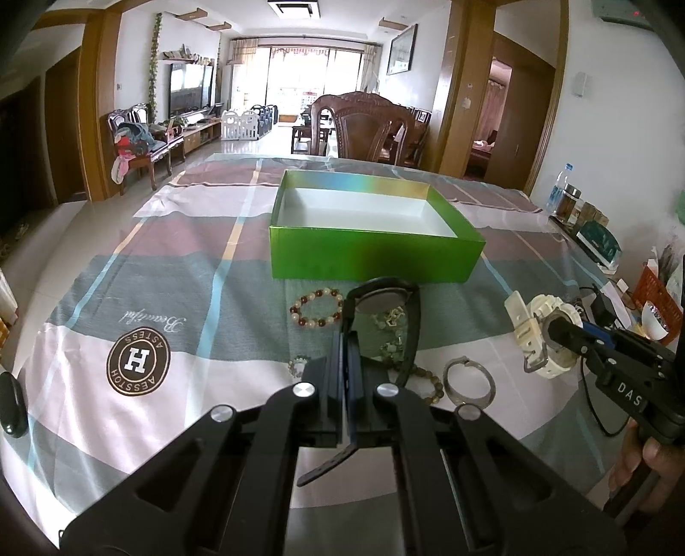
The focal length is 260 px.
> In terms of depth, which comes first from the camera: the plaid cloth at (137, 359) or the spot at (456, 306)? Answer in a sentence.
Of the plaid cloth at (137, 359) and the spot at (456, 306), nearest the camera position is the plaid cloth at (137, 359).
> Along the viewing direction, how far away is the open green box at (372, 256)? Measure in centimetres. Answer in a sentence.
In this image, the depth of the open green box at (372, 256) is roughly 30.5 centimetres.
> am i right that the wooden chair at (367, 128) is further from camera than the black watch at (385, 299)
yes
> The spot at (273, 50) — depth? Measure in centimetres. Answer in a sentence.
The distance between the lens and the spot at (273, 50) is 399.9 centimetres.
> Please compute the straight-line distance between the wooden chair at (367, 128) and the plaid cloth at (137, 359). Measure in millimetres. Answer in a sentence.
The direct distance between the wooden chair at (367, 128) and the plaid cloth at (137, 359) works out to 1106 millimetres.
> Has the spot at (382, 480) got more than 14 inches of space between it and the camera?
no
